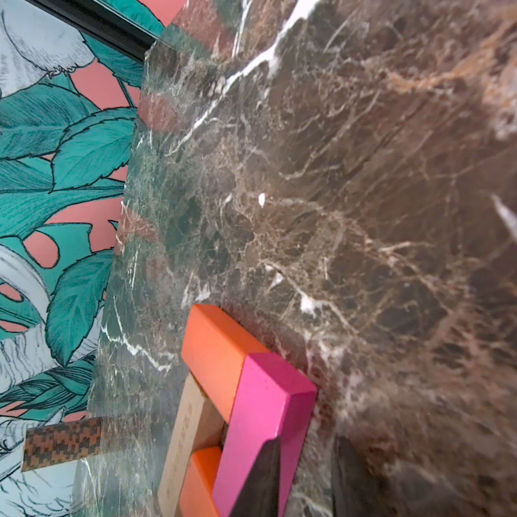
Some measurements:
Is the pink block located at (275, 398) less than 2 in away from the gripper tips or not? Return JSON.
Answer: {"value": true}
